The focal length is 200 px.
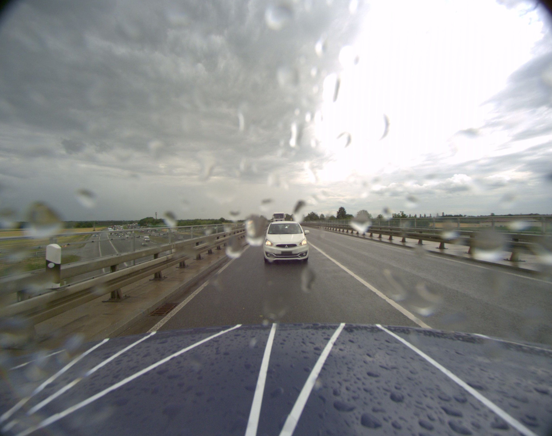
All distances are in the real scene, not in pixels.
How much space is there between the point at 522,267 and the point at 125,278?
1022 centimetres

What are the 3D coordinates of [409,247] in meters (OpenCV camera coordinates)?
(6.70, 1.46, 10.05)

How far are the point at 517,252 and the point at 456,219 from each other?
6.92 m

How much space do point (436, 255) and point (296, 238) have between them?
18.5 feet

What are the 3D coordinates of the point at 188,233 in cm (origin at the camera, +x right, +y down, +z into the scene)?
(-396, 71, 914)

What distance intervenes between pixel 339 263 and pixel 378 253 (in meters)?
2.72

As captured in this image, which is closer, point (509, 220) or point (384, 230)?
point (509, 220)

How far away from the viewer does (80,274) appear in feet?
10.0

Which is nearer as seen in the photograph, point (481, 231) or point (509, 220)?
point (509, 220)

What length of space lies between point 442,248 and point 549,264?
2.85 meters

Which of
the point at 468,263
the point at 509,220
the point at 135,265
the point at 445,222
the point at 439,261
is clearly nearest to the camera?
the point at 135,265

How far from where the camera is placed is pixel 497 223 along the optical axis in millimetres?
9478

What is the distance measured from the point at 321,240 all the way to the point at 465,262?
8866 millimetres

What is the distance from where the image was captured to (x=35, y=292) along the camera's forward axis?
2353 millimetres

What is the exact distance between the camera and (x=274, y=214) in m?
44.5

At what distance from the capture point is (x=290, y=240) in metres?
7.48

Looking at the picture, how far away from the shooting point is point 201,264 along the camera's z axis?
741cm

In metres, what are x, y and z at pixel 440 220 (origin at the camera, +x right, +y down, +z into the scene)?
(10.47, 0.14, 12.81)

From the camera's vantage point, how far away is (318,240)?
49.1 feet

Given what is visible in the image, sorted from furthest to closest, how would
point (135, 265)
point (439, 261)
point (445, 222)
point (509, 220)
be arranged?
point (445, 222) > point (509, 220) > point (439, 261) > point (135, 265)

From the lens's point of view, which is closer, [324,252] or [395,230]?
[324,252]

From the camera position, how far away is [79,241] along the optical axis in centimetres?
415

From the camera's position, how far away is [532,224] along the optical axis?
823cm
